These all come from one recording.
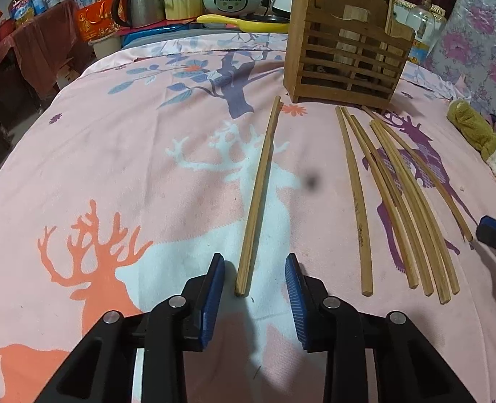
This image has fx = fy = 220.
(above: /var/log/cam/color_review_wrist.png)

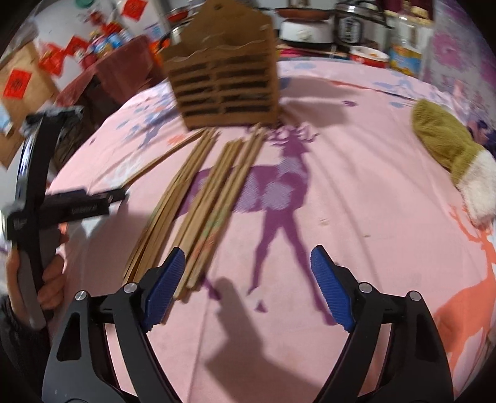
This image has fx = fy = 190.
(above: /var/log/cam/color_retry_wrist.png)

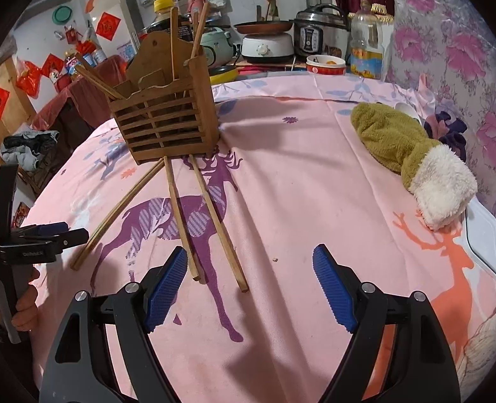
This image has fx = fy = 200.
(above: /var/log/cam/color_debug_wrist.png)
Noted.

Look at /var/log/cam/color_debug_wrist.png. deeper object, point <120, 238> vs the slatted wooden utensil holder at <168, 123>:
slatted wooden utensil holder at <168, 123>
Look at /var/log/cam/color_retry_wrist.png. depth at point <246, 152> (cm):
21.0
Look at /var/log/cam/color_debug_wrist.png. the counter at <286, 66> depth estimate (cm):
64.3
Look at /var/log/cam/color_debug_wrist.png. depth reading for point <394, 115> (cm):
18.5
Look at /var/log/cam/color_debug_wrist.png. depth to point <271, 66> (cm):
65.9
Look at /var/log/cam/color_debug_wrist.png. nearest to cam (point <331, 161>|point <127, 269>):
point <127, 269>
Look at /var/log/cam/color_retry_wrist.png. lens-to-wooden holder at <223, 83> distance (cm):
20.3
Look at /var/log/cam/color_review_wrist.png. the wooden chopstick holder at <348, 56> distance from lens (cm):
19.3
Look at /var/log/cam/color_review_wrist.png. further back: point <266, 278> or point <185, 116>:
point <185, 116>
